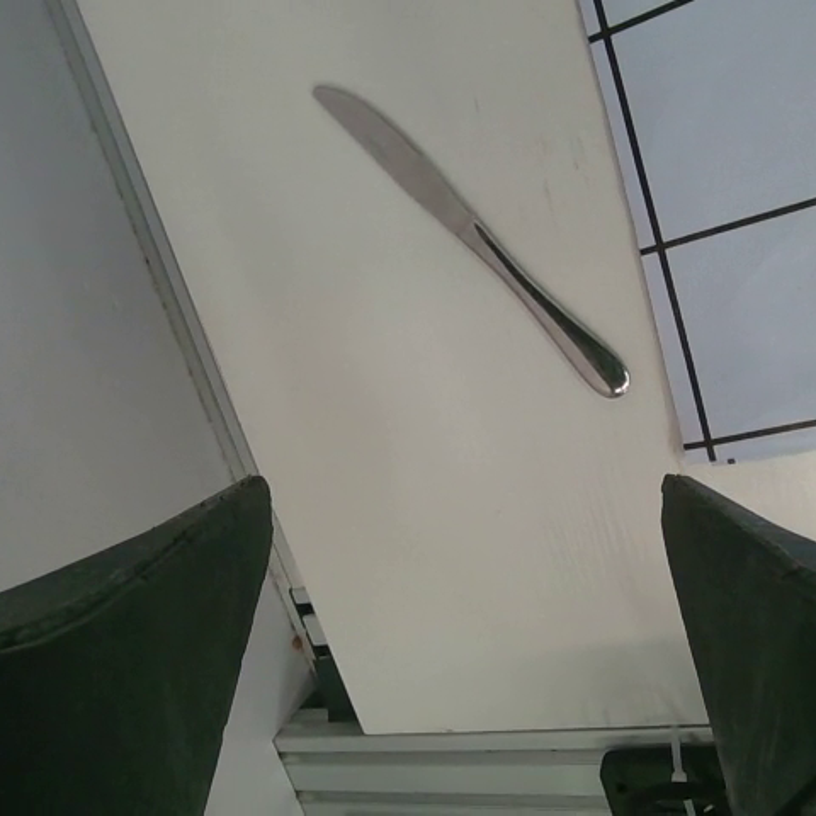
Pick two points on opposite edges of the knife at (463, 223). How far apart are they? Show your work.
Actual size ~ 18.6 cm
Endpoints: (332, 87), (624, 391)
Size in pixels = sqrt((624 - 332)**2 + (391 - 87)**2) = 422 px
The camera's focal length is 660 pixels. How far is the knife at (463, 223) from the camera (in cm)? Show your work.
Distance = focal length * actual size / size in pixels = 660 * 18.6 / 422 = 29.1 cm
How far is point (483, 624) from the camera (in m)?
0.34
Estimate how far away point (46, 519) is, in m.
0.33
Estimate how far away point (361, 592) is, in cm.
36.7
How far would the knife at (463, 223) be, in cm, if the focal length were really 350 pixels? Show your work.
Distance = focal length * actual size / size in pixels = 350 * 18.6 / 422 = 15.4 cm
